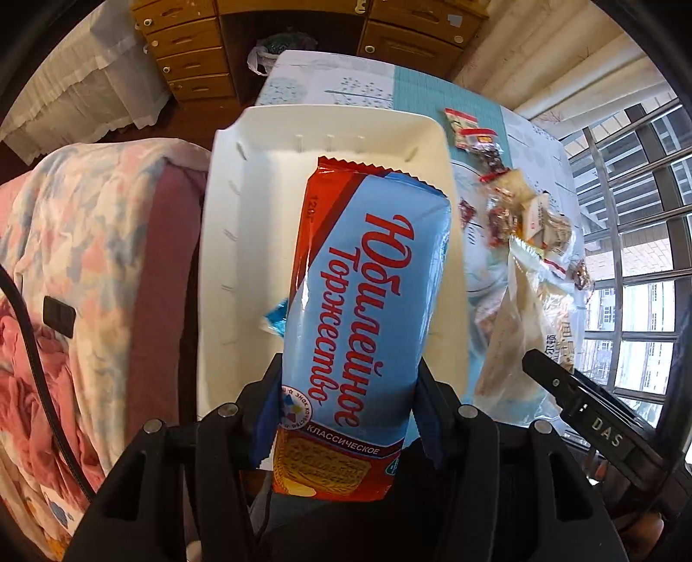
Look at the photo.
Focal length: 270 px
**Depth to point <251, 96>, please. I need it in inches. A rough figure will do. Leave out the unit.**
37

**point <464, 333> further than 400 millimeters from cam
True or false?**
False.

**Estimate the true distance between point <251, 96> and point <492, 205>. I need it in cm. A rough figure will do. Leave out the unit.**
121

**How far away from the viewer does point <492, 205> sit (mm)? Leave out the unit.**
321

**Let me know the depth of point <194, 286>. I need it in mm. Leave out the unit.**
669

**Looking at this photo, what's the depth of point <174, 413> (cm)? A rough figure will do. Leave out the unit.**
56

